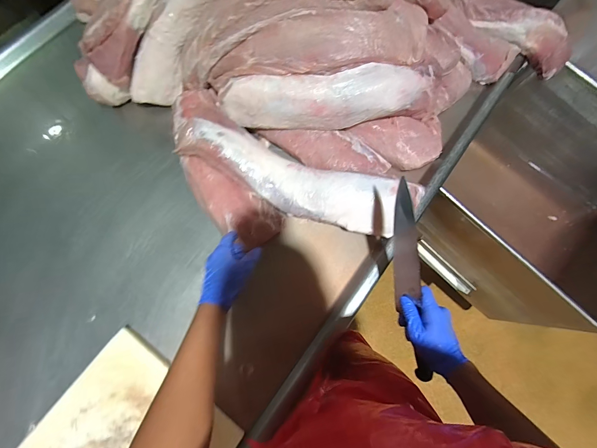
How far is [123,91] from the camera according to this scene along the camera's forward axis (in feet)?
2.318

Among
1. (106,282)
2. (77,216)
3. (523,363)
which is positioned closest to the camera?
(106,282)

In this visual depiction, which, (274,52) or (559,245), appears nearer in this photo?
(274,52)

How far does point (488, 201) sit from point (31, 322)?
1750 millimetres

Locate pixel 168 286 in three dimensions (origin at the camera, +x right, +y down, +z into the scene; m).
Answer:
(-0.276, 0.133, 0.615)

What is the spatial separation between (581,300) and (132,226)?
1.678 m

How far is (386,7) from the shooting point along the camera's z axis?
0.572m

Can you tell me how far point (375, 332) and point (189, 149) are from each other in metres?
1.174

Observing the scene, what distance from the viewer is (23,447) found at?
0.505m

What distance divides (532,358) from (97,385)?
1.701m

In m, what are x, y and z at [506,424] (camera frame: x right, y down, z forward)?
(0.286, 0.275, 0.397)

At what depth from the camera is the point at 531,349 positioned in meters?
1.347

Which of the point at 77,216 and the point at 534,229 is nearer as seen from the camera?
the point at 77,216

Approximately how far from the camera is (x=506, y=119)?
47.87 inches

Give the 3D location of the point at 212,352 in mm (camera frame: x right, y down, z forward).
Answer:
(-112, 168, 378)

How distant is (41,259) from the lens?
24.67 inches

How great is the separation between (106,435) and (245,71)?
743 millimetres

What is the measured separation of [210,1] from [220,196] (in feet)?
1.349

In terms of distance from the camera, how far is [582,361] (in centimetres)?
135.3

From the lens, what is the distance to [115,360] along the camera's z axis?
54.3 centimetres

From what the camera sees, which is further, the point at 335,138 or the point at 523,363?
the point at 523,363

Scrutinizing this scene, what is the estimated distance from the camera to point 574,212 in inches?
49.76

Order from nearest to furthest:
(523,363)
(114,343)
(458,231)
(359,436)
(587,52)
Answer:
(359,436)
(114,343)
(458,231)
(587,52)
(523,363)
